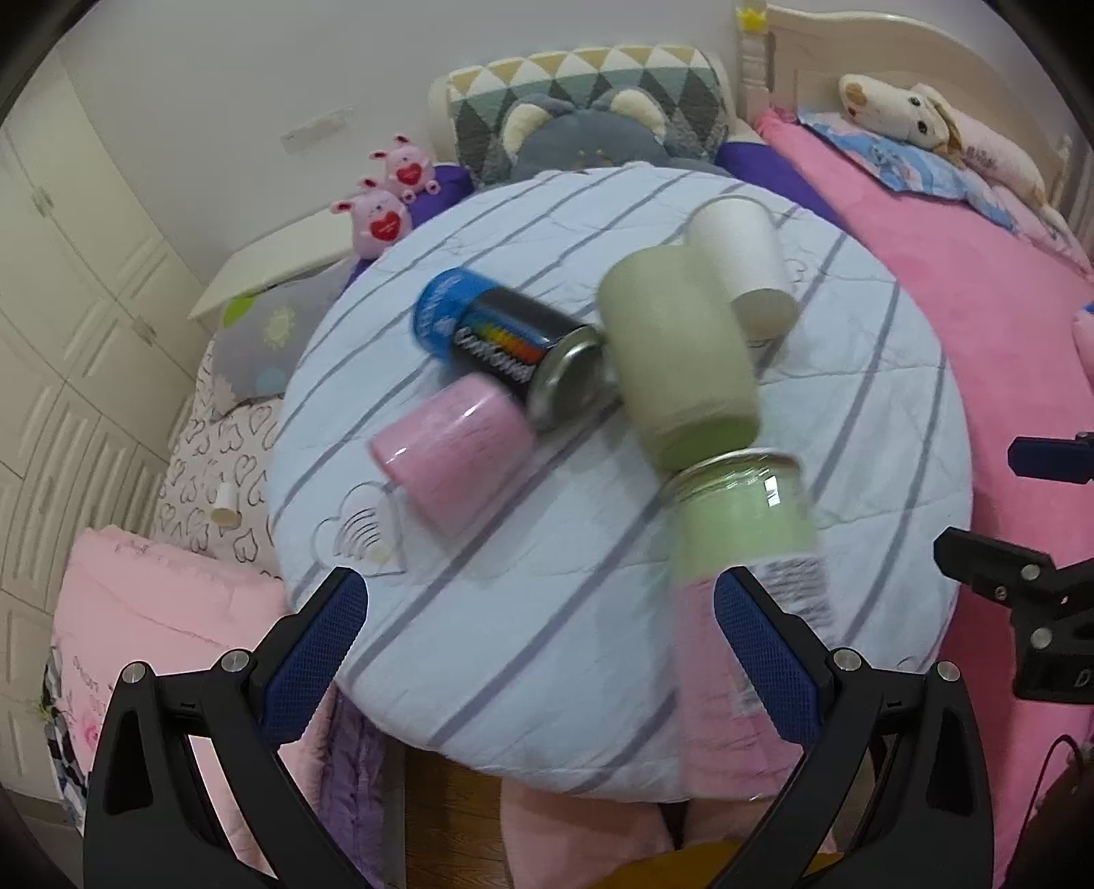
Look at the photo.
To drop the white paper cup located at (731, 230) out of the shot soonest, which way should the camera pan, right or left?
Left

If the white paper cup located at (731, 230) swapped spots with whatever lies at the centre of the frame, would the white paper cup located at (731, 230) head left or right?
Left

